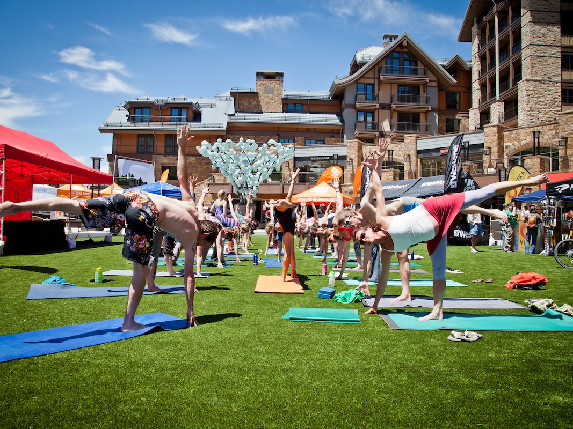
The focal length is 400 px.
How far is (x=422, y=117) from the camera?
45.3m

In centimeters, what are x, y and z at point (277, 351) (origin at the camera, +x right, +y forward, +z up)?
(-9, 403, -140)

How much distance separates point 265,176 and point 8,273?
57.3 ft

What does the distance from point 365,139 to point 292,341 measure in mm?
42678

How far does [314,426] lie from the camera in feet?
8.63

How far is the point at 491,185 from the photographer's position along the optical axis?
536 centimetres

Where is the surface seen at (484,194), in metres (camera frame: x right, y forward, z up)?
(2.49, 5.00, 0.25)

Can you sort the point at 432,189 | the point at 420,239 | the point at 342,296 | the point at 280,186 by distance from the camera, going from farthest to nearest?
1. the point at 280,186
2. the point at 432,189
3. the point at 342,296
4. the point at 420,239

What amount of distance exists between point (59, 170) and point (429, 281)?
13.2 m

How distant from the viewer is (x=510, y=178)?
23563 millimetres

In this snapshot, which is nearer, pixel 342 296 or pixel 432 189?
pixel 342 296

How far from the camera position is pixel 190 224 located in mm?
4815

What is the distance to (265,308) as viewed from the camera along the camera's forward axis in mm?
6032

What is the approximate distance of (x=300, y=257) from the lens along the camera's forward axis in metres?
14.9

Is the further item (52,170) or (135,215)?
(52,170)

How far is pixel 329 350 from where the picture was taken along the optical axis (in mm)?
4084

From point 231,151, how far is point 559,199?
1748cm

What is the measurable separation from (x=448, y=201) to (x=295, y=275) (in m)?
4.24

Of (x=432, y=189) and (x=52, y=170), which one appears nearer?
(x=52, y=170)

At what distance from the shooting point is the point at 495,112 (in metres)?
38.5

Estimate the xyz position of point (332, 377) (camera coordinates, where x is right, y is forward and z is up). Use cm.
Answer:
(39, 342, -141)

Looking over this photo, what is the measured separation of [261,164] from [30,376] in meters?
22.1

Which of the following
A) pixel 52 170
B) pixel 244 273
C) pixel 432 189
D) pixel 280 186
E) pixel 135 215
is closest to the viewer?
pixel 135 215
